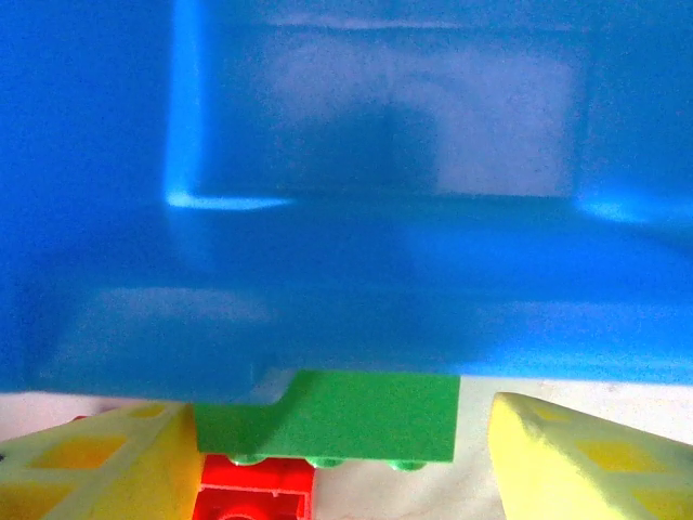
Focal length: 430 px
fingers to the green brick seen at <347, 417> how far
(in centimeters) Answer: approx. 2.0 centimeters
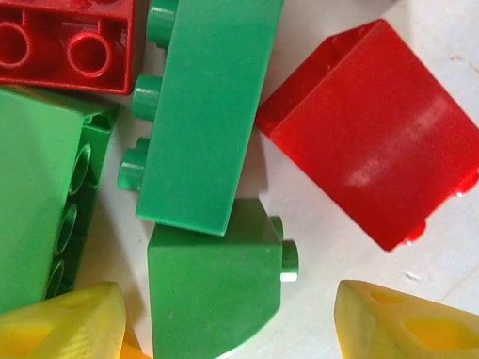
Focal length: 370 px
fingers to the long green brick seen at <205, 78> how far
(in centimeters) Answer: approx. 5.6 centimeters
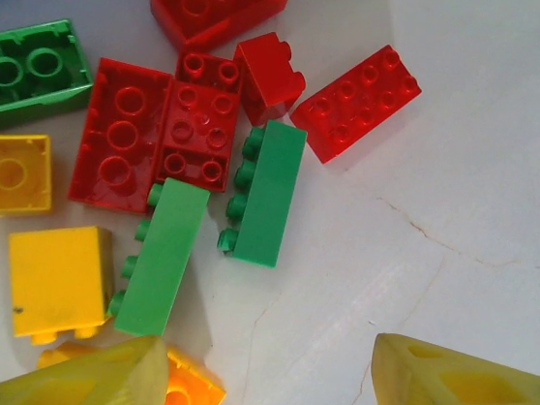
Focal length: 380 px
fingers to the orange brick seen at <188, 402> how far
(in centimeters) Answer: approx. 8.6 centimeters
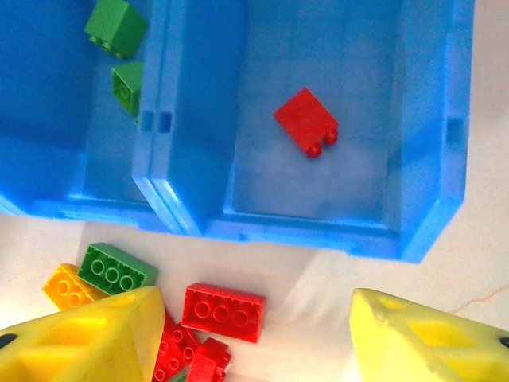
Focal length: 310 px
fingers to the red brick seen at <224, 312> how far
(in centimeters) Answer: approx. 16.7 centimeters
